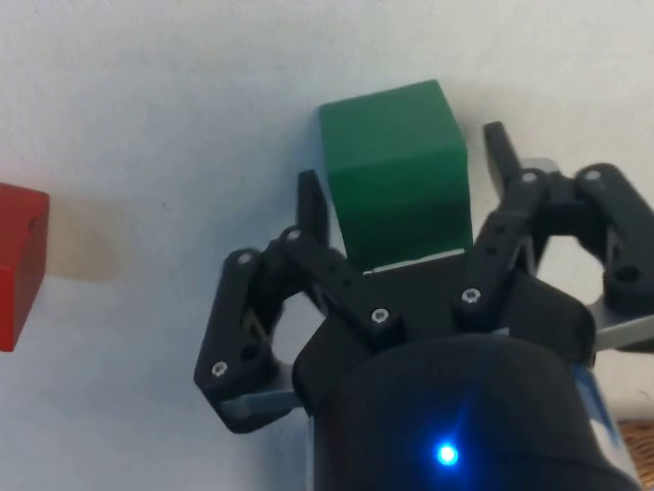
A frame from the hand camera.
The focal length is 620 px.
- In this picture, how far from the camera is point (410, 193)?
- Around 21.4 cm
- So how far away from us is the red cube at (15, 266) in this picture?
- Around 23.3 cm
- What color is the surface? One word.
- White
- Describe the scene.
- A black two-fingered gripper with a glowing blue light is open around a green block on a pale surface. Part of a red block shows at the left edge. A bit of something brown and woven-looking is visible in the bottom right corner.
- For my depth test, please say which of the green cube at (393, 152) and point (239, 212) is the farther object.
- Point (239, 212)
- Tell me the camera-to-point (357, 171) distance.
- Around 20.9 cm
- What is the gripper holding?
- The gripper doesn't appear to be holding anything; its open fingers are on either side of a green block.
